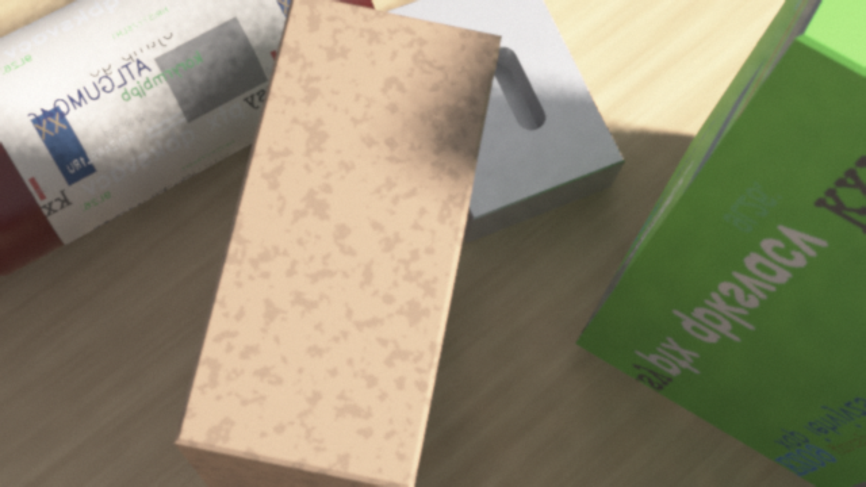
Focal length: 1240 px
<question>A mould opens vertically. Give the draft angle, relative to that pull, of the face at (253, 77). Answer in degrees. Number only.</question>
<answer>39</answer>
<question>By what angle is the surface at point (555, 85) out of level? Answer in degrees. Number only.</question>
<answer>0</answer>
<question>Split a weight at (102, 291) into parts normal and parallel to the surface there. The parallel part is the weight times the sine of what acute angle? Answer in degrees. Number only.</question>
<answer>0</answer>
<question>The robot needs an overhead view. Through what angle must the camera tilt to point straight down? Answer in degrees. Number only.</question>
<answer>19</answer>
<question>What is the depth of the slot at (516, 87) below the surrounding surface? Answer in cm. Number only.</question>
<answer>1</answer>
